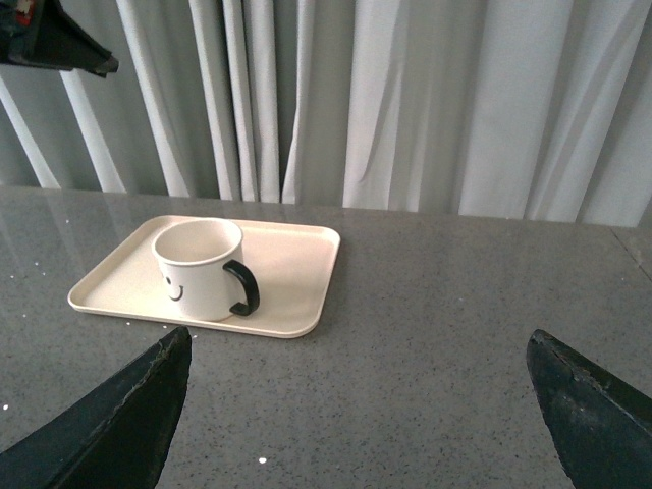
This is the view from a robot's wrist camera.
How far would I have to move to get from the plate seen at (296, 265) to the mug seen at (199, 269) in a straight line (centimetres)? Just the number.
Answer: 16.8
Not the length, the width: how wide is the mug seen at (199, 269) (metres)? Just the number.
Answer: 0.080
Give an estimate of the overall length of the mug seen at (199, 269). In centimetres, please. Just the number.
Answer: 12.0
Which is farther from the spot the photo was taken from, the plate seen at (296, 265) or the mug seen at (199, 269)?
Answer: plate
